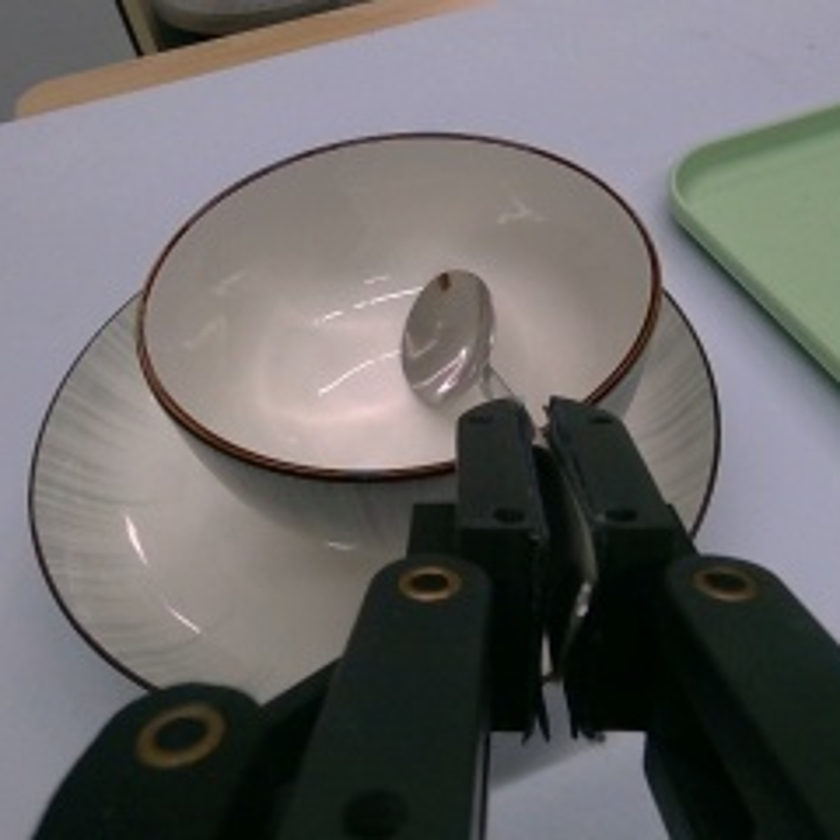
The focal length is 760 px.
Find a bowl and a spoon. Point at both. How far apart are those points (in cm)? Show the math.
Bowl: at (292, 271), depth ≈ 20.6 cm
Spoon: at (453, 316), depth ≈ 20.7 cm
Difference in the image plane ≈ 4.5 cm
Depth difference = 20.7 − 20.6 = 0.1 cm
Straight-line distance = √(difference in the image plane² + depth difference²) = √(4.5² + 0.1²) = 4.5 cm
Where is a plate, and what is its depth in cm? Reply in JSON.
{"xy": [204, 596], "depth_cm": 19.0}
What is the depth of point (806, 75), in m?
0.351
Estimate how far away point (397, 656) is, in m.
0.062
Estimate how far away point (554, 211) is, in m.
0.196
